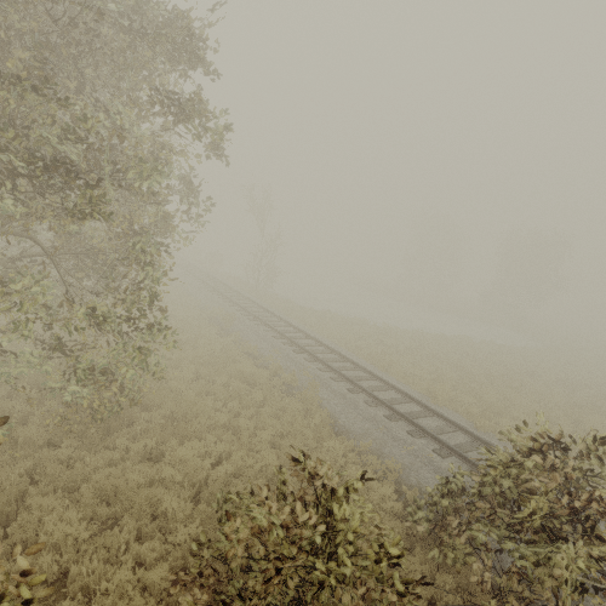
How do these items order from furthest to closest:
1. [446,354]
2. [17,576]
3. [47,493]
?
[446,354] → [47,493] → [17,576]

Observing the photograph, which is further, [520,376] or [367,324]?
[367,324]

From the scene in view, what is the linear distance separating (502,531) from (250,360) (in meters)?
11.4

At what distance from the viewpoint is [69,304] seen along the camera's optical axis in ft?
21.4

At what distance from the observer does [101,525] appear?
7002 mm

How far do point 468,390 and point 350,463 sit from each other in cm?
948

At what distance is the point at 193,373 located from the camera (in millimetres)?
14107

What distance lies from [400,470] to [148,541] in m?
5.70

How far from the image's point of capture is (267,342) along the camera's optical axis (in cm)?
1803

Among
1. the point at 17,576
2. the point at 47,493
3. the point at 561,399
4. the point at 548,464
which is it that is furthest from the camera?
the point at 561,399

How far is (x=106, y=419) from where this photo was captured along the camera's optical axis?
9.14m

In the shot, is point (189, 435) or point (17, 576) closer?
point (17, 576)

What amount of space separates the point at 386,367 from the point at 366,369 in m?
2.13

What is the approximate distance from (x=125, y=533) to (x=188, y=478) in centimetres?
165

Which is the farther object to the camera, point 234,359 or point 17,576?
point 234,359

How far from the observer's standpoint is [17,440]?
27.2 feet

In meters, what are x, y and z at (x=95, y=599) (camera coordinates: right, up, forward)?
(-3.04, -4.35, 5.65)

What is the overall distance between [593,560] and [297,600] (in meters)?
4.16

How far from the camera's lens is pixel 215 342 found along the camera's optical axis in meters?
16.8

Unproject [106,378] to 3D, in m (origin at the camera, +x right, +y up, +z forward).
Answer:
(-4.34, -1.69, 8.60)

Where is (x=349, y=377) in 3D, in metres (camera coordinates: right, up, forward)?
(1.76, -2.82, 14.47)

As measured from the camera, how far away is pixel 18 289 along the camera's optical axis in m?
5.93

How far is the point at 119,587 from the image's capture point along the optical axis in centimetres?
544
